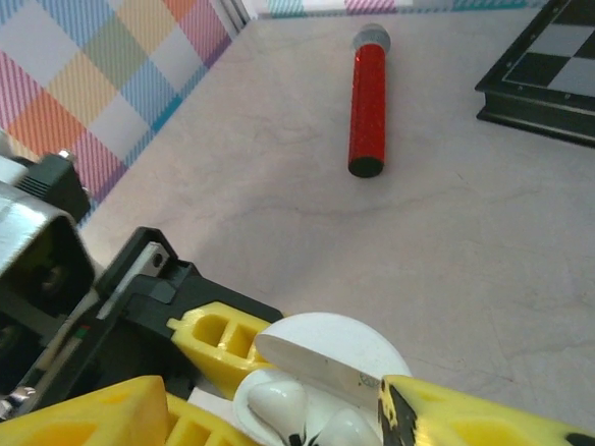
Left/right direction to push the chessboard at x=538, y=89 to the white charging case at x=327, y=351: left.
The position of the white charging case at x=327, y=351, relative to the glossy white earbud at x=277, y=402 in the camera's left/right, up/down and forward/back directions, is 1.3 cm right, 1.5 cm up and 0.4 cm back.
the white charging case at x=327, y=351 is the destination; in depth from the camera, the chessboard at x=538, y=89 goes closer
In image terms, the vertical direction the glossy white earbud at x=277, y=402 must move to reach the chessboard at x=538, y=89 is up.
